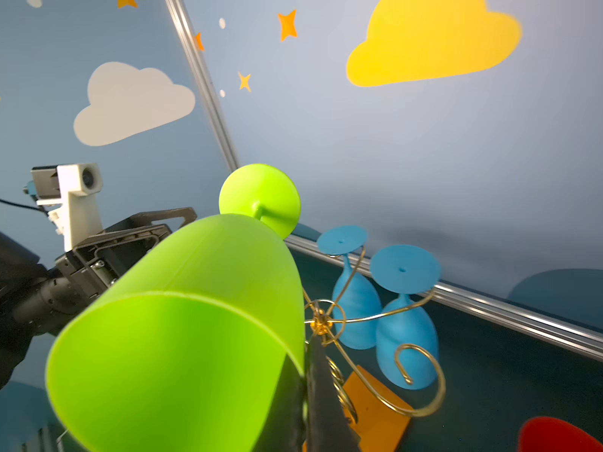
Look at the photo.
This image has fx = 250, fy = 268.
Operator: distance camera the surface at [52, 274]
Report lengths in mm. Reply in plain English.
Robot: In this image, the depth of the surface at [52, 274] is roughly 280 mm.
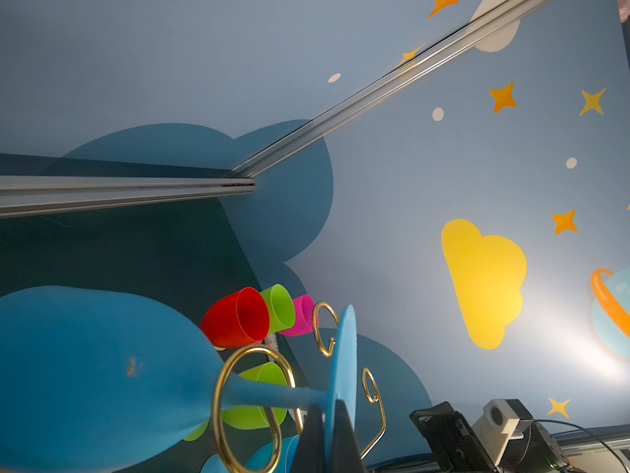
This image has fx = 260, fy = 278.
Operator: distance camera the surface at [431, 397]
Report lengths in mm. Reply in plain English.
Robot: In this image, the depth of the surface at [431, 397] is roughly 779 mm.
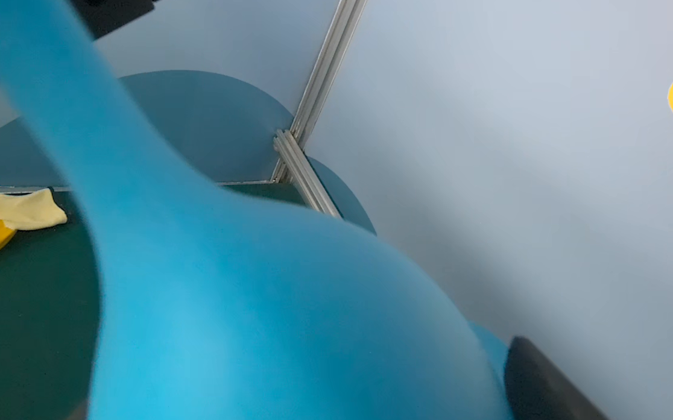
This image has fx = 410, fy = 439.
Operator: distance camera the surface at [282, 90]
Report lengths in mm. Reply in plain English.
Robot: In this image, the depth of the surface at [282, 90] is roughly 815 mm.
